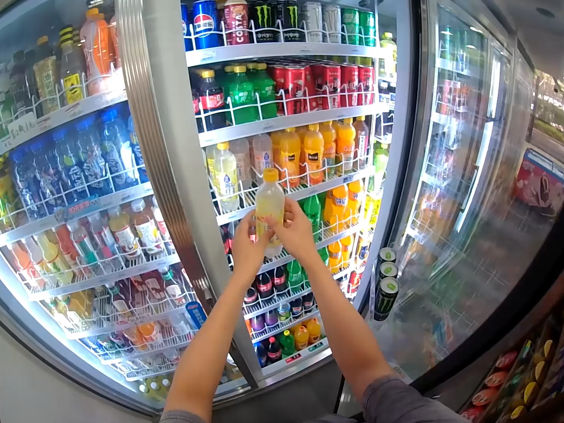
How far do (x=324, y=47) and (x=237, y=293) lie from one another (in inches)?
24.67

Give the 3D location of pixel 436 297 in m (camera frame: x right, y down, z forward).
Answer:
(0.794, 0.447, 1.044)

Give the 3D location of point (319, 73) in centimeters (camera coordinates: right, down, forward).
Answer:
(12.2, -42.5, 68.1)

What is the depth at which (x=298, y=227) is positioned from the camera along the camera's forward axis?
0.478 meters

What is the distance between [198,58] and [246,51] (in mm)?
110

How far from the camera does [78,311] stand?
61.2cm

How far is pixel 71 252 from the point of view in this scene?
526mm

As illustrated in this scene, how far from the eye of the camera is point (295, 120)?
631 mm

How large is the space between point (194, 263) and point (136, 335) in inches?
25.27

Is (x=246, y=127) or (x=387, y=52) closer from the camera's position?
(x=246, y=127)

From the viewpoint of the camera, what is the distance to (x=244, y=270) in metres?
0.442

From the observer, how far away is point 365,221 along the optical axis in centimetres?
115.1

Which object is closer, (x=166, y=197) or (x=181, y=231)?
(x=166, y=197)

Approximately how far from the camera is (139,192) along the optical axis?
1.745 feet

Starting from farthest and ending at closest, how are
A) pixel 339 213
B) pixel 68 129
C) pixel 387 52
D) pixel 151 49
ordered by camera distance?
pixel 339 213, pixel 387 52, pixel 68 129, pixel 151 49

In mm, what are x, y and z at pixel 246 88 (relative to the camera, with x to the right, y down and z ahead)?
(-85, -307, 561)

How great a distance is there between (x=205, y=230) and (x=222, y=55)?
392 mm

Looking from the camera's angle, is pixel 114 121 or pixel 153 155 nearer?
pixel 153 155

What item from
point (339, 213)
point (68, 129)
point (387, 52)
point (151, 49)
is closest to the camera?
point (151, 49)

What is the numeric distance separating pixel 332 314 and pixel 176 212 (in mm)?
332

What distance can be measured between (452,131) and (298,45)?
1.199 meters

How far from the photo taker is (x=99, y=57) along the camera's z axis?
35.8 centimetres

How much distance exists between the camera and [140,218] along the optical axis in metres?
0.622
